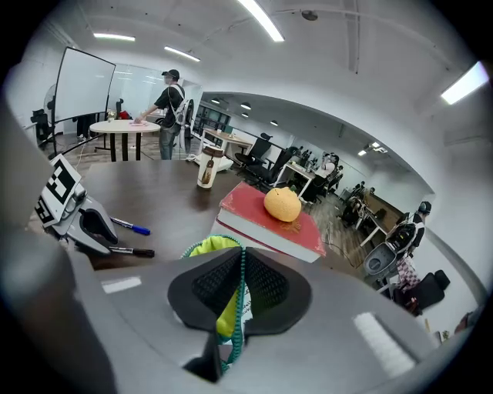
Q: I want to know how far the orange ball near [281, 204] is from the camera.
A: 26.7 centimetres
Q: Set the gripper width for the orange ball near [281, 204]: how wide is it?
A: 9.7 centimetres
